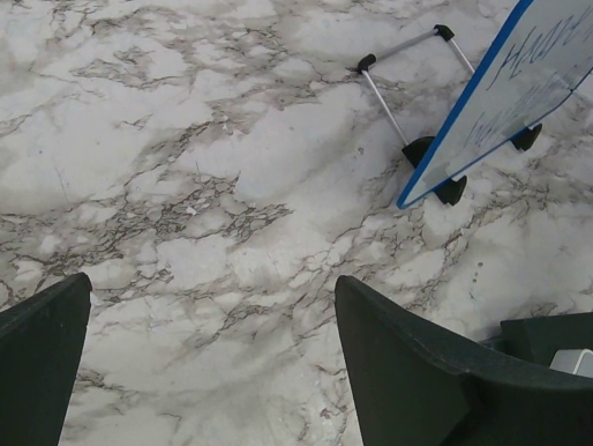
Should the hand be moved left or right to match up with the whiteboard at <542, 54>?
Right
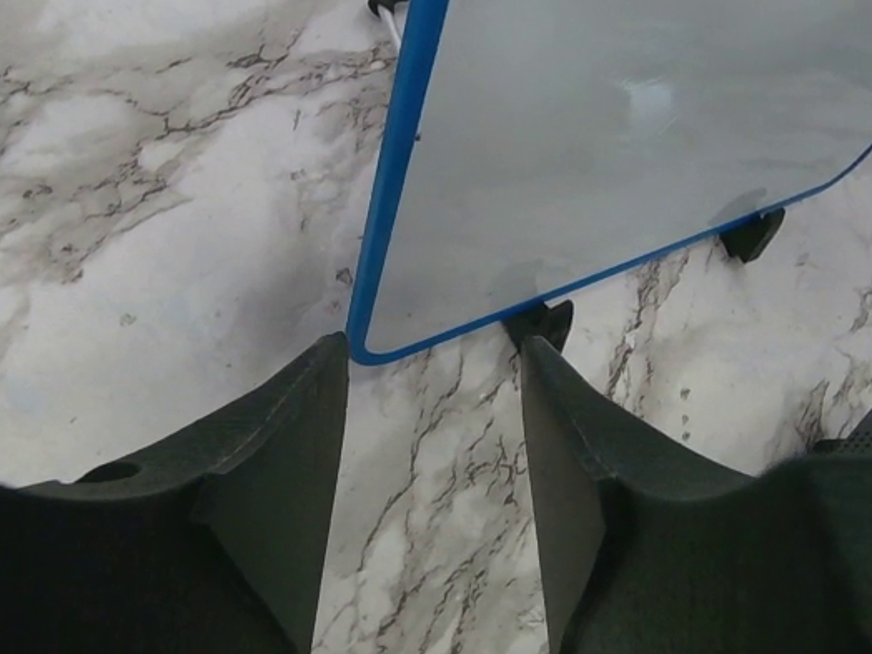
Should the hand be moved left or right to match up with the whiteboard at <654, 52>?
Right
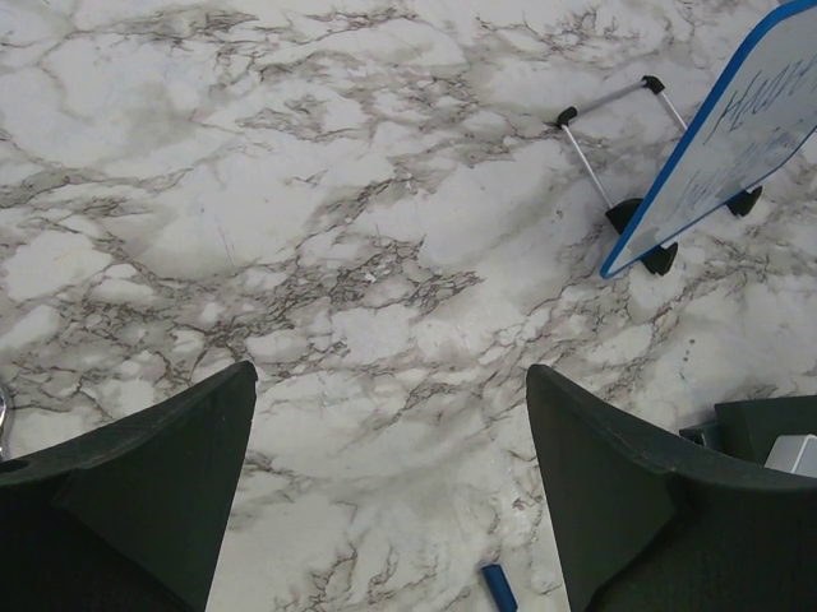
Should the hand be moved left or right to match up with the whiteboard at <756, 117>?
Right
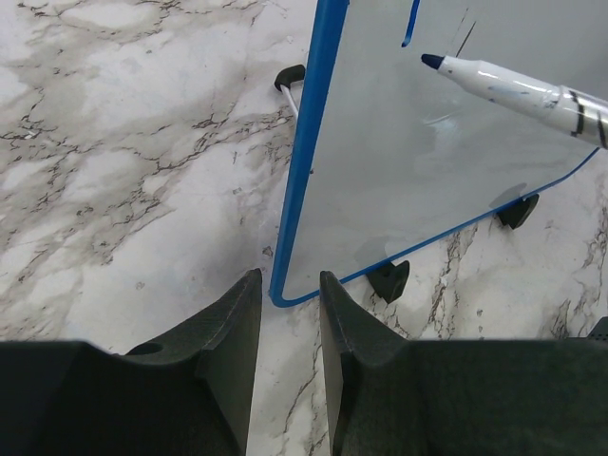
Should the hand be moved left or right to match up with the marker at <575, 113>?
Right
